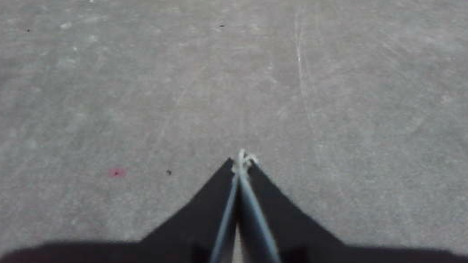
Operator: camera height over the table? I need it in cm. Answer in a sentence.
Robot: The camera is at 21.5cm.
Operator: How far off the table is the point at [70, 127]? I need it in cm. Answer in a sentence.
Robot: It's 0.0cm up.
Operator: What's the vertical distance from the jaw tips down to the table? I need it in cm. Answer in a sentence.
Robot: The drop is 11.9cm.
